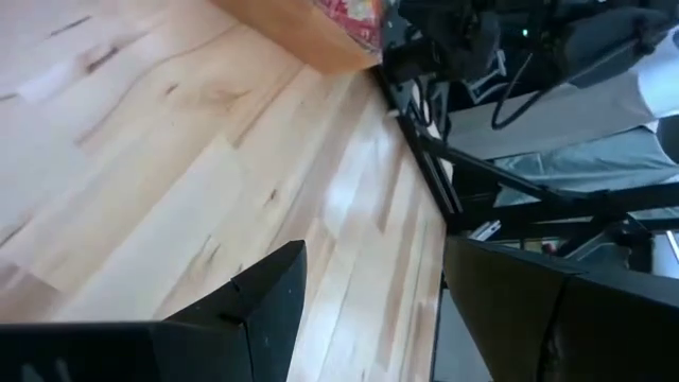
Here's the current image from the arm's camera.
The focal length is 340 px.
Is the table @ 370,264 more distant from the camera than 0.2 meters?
yes
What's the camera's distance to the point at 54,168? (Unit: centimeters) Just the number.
17.4
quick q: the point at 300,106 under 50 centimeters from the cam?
yes
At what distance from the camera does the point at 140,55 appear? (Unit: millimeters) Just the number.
221
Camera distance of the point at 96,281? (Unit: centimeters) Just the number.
18.3
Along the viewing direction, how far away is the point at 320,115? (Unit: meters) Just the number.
0.401
